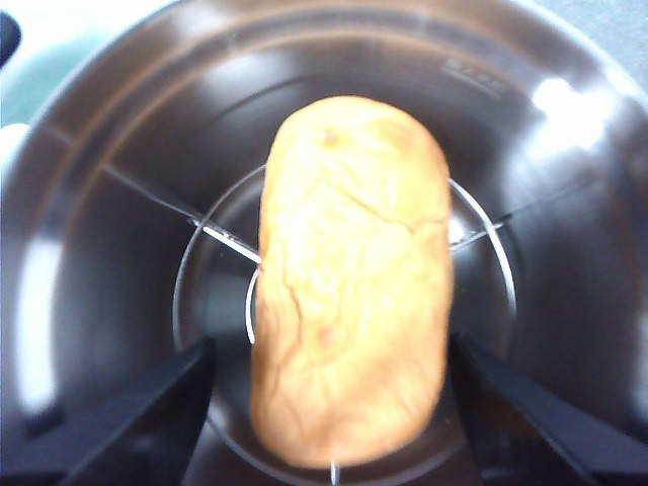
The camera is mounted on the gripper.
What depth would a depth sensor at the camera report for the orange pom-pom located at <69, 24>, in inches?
Orange pom-pom not visible
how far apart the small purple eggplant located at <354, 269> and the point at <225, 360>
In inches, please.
Small purple eggplant not found
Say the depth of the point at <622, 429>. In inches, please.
4.1 inches
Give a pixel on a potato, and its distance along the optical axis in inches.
<349, 278>, 3.9 inches
